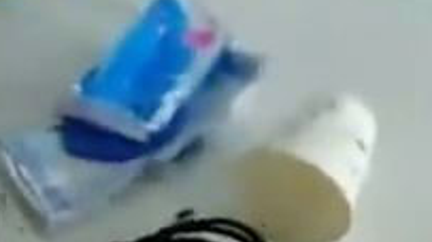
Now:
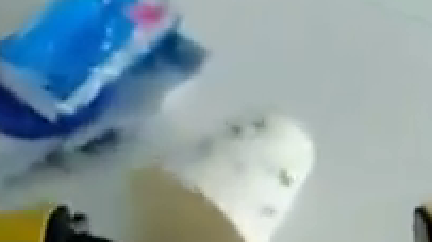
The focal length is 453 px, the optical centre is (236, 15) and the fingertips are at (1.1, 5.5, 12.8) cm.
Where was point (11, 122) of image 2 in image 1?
[101, 149]
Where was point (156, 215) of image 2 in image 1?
[268, 191]
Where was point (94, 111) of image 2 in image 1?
[176, 126]
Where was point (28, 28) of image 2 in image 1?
[106, 65]
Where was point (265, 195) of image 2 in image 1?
[352, 159]
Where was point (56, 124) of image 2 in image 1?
[146, 142]
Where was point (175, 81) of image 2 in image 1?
[239, 89]
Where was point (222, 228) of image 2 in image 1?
[328, 188]
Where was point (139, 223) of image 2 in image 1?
[249, 204]
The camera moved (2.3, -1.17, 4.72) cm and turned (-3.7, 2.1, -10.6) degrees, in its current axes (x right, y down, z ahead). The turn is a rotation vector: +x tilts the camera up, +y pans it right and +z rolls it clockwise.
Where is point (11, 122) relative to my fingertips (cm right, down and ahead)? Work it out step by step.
Match in image 1: (101, 149)
Lens distortion: too large to triangulate
Depth ≈ 25.9 cm
Right of the camera ≈ -14.4 cm
Down from the camera ≈ 6.9 cm
Offset = (right, down, depth) - fingertips = (-14.4, 6.9, 25.9) - (1.1, 5.5, 12.8) = (-15.5, 1.4, 13.1) cm
Would the fingertips close on that exact spot? no
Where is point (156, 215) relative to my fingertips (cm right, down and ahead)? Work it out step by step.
Match in image 1: (268, 191)
Lens distortion: too large to triangulate
Depth ≈ 19.1 cm
Right of the camera ≈ -3.7 cm
Down from the camera ≈ 9.2 cm
Offset = (right, down, depth) - fingertips = (-3.7, 9.2, 19.1) - (1.1, 5.5, 12.8) = (-4.8, 3.7, 6.3) cm
Would the fingertips close on that exact spot? no
